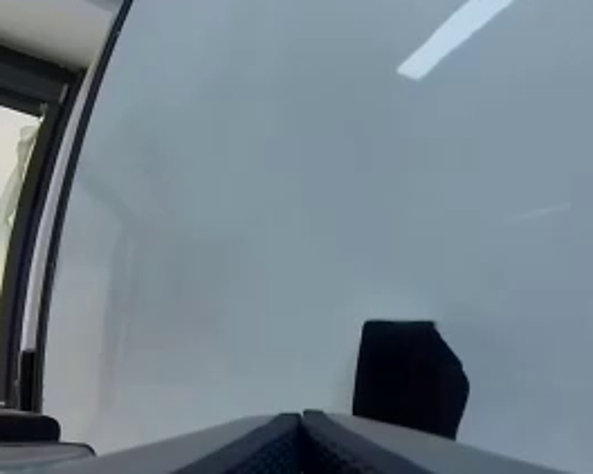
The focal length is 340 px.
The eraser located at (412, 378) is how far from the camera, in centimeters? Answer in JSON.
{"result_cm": 21.5}
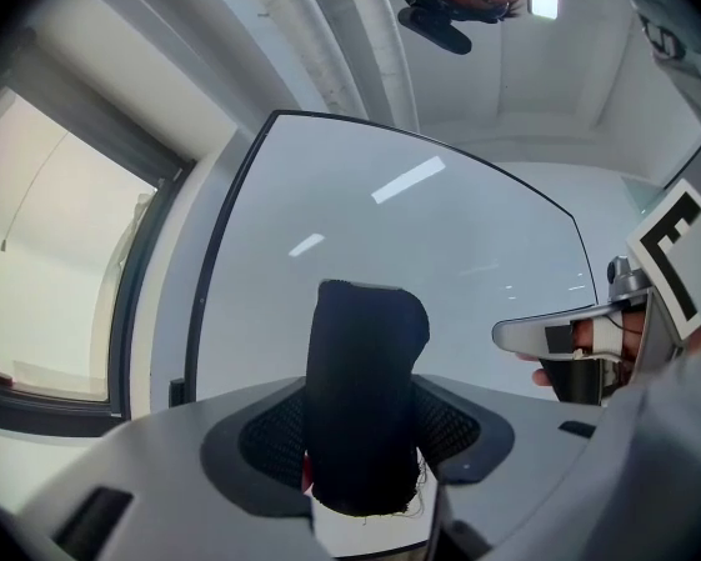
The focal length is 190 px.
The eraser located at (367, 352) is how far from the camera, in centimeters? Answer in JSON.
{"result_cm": 9.3}
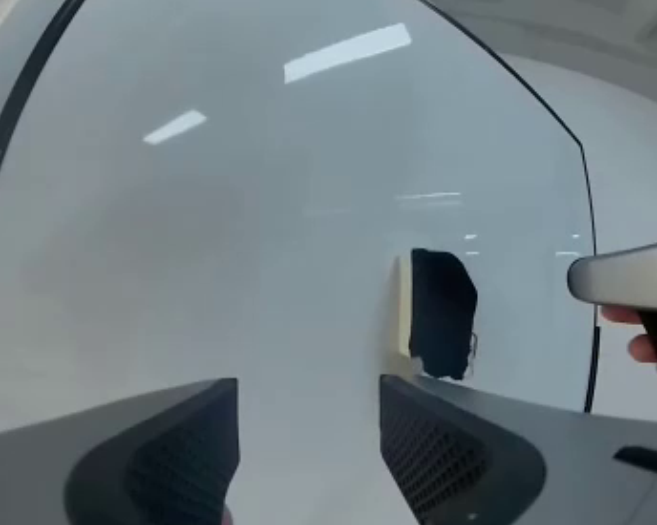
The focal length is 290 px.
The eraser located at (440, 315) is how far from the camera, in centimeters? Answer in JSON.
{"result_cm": 29.4}
